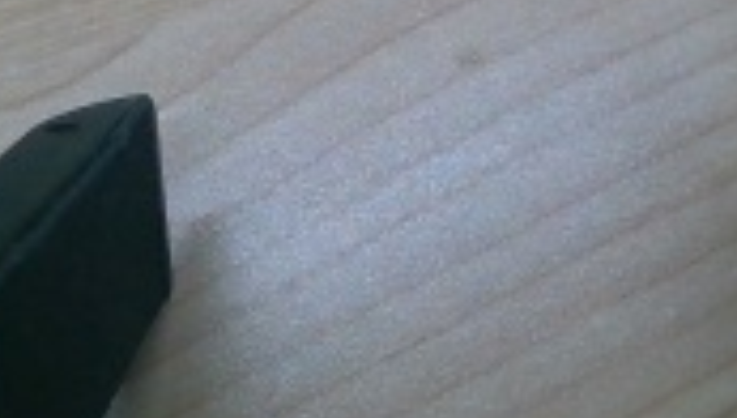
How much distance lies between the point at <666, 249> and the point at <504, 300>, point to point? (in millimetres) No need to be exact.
19 mm.
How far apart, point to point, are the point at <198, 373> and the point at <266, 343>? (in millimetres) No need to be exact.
8 mm.
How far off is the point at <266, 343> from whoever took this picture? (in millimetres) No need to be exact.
101 mm.
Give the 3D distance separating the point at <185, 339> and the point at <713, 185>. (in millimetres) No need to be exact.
62 mm.
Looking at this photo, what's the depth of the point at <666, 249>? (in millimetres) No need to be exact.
103 mm.
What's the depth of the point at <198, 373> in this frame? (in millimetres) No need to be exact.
101 mm.
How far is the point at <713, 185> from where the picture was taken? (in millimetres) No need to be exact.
105 mm.
